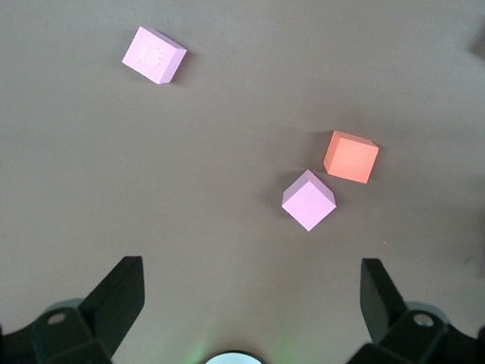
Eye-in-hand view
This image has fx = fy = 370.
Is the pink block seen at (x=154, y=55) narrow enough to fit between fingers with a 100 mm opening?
yes

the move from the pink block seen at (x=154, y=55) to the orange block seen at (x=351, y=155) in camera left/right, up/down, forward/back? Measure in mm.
right: 290 / down: 146 / forward: 21

